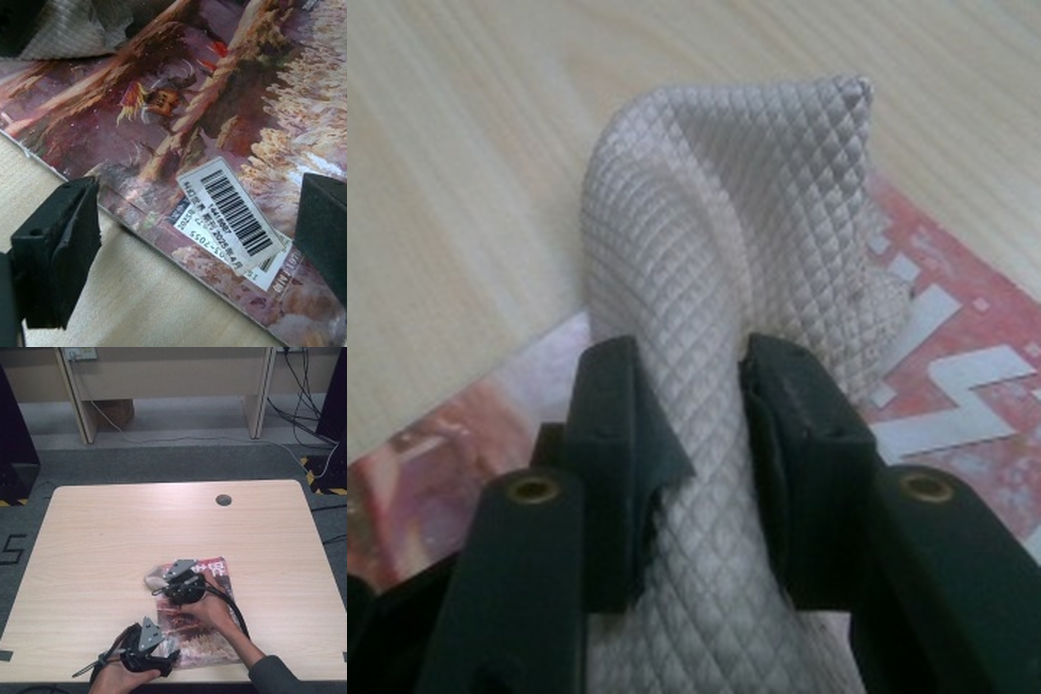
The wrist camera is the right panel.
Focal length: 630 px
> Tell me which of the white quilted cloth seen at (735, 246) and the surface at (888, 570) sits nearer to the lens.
The surface at (888, 570).
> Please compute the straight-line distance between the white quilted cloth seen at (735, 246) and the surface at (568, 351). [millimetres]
Approx. 41 mm.
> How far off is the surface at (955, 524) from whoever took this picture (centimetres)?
Approx. 6.4 cm.
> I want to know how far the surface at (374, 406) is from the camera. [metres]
Approx. 0.115 m.
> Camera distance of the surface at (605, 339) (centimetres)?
Approx. 10.2 cm.
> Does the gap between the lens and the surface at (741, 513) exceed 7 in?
Nope.
